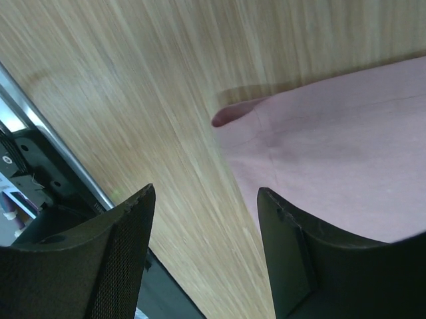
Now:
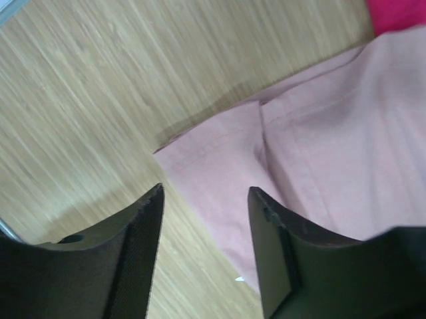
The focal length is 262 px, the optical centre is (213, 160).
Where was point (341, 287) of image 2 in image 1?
on the gripper
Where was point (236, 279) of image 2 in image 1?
hidden
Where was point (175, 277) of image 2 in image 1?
hidden
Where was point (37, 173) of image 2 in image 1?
[125, 64]
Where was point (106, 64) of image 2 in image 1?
out of view
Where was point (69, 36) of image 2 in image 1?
out of view
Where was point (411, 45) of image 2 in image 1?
out of view
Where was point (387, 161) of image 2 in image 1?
out of view
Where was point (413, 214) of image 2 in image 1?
out of view
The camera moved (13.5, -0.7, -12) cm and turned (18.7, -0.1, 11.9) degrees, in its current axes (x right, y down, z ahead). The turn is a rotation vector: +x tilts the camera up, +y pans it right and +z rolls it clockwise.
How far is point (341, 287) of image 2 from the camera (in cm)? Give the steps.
In image 1: it moves with the camera, so can't triangulate
Depth by eye ~ 5.5 cm
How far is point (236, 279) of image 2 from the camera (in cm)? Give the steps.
In image 1: hidden, so can't triangulate
Depth by eye ~ 30.7 cm
